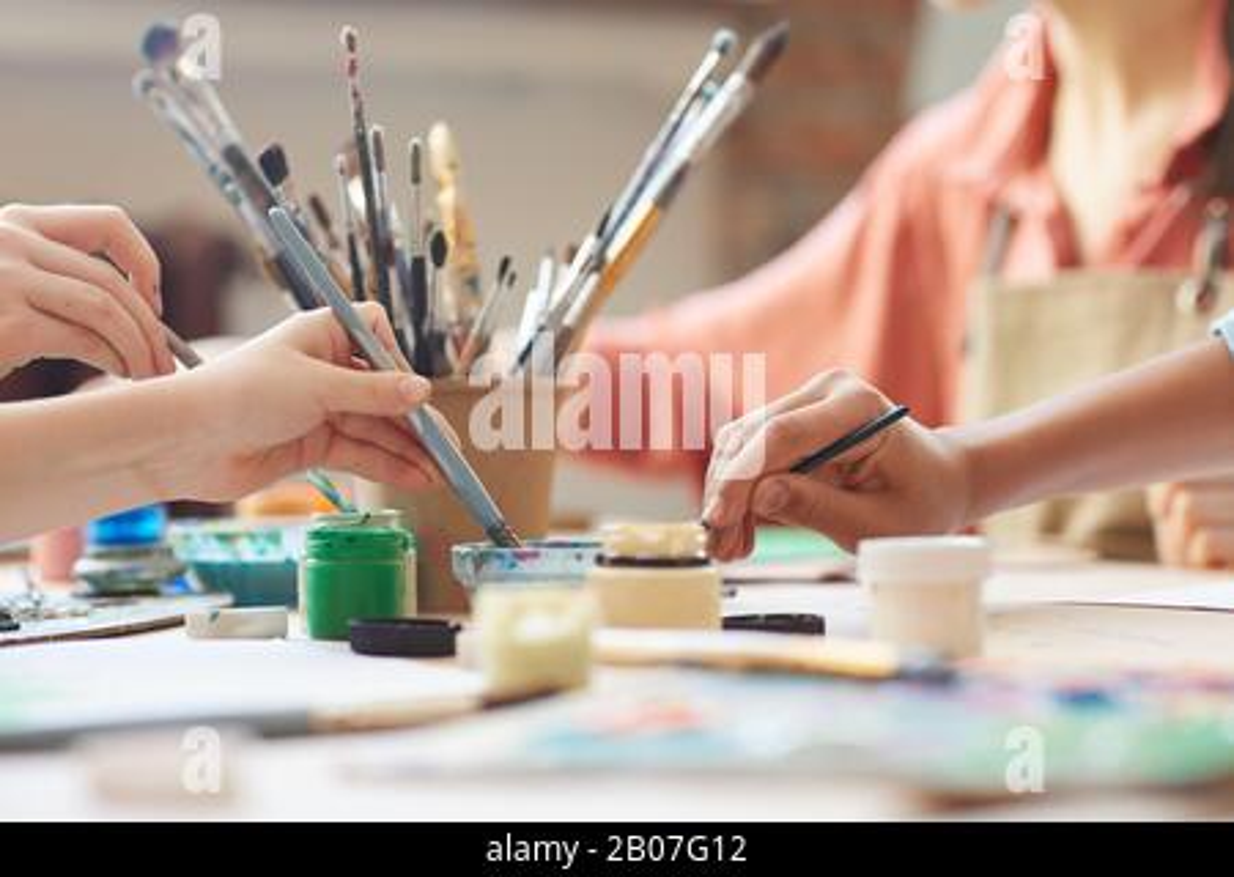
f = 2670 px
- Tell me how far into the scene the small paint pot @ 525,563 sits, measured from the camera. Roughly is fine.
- I'd estimate 106 centimeters.
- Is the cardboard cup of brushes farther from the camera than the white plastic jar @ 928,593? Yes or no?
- yes
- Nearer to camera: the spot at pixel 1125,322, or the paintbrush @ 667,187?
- The paintbrush @ 667,187 is closer to the camera.
